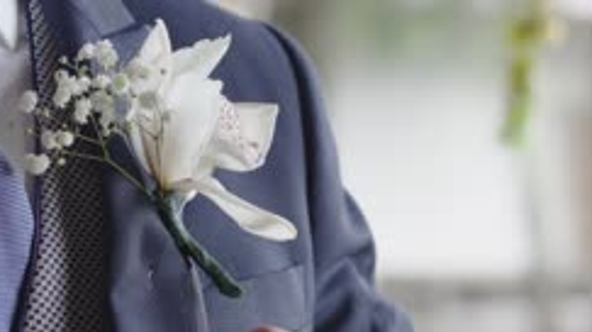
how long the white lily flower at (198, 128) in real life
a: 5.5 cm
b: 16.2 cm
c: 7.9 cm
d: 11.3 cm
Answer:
d
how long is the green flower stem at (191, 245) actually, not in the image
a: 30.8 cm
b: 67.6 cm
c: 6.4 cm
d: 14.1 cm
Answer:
c
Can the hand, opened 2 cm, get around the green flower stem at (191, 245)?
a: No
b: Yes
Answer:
b
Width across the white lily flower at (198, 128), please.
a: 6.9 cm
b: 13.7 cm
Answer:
a
